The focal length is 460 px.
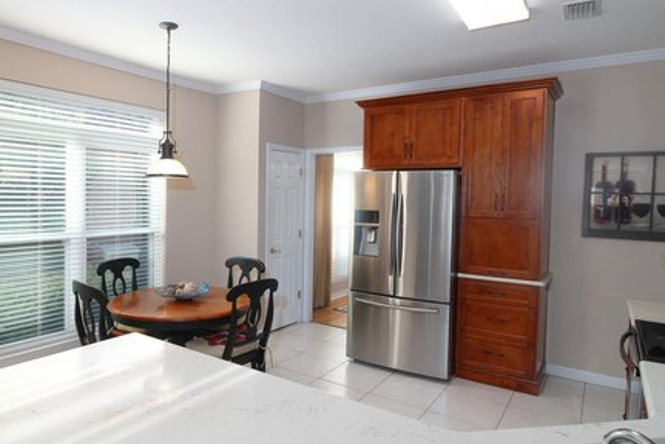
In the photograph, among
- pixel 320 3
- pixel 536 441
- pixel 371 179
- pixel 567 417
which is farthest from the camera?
pixel 371 179

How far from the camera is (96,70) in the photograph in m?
3.59

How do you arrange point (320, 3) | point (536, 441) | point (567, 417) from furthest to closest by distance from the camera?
point (567, 417) > point (320, 3) > point (536, 441)

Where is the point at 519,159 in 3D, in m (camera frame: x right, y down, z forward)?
(1.40, -0.48, 3.73)

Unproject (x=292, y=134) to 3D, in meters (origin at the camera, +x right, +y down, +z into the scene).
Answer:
(-0.48, -0.99, 5.15)

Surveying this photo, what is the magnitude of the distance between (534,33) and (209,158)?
3117 millimetres

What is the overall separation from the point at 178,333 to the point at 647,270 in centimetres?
357

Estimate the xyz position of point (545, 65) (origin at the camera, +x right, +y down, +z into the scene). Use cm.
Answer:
(177, -133, 412)

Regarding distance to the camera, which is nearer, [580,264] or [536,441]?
[536,441]

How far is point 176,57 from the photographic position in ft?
12.1

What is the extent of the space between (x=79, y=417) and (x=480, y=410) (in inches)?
118

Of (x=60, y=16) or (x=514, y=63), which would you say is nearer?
(x=60, y=16)

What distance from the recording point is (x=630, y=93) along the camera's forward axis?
392cm

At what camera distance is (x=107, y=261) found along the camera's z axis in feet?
12.0

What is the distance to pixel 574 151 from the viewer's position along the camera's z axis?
4.09 m

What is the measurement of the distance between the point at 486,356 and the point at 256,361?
6.27ft

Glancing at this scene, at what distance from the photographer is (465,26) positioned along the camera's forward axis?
3151mm

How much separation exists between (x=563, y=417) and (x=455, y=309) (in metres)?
1.01

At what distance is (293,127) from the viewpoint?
17.0 ft

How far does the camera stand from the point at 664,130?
3.82m

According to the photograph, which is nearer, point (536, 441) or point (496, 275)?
point (536, 441)

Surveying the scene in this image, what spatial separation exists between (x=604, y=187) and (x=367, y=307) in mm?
2123

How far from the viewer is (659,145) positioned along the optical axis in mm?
3830
